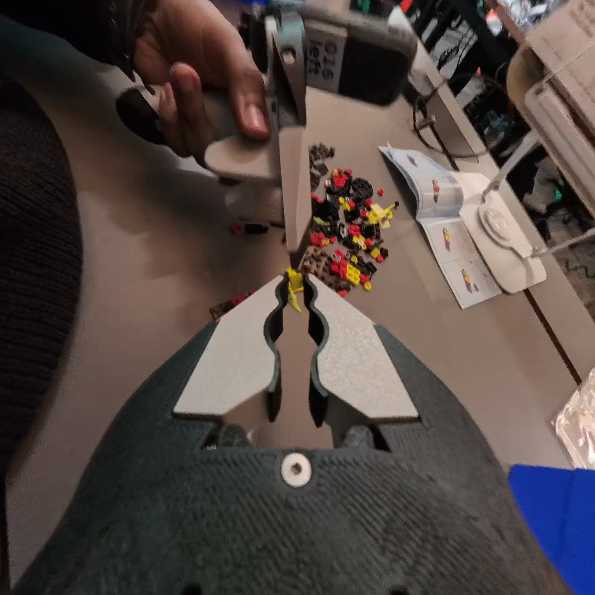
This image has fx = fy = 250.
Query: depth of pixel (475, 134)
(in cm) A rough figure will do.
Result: 55 centimetres
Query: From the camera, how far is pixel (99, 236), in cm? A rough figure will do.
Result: 18 centimetres
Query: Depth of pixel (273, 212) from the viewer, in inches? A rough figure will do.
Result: 7 inches
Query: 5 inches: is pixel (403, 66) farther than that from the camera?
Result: yes
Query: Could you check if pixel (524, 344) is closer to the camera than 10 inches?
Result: no
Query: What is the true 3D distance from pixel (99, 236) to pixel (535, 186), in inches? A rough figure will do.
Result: 120 inches
